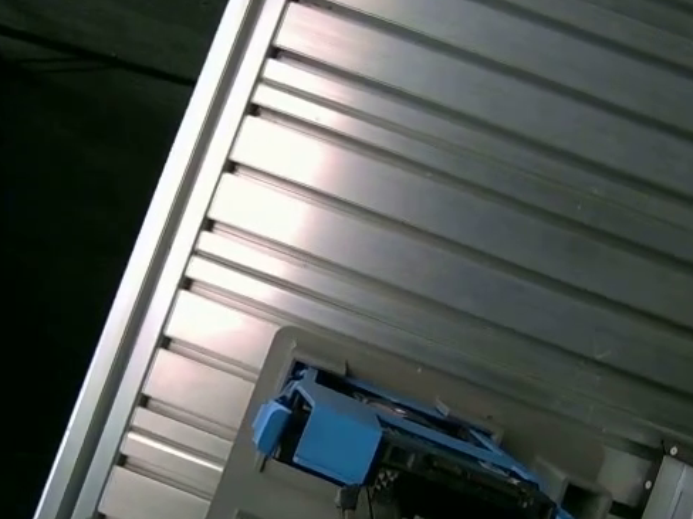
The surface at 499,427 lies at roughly 341 millimeters from the camera.
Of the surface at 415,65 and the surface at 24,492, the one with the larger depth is the surface at 24,492.
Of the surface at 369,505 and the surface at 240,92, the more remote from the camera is the surface at 240,92.
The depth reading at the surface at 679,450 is 325 millimeters.
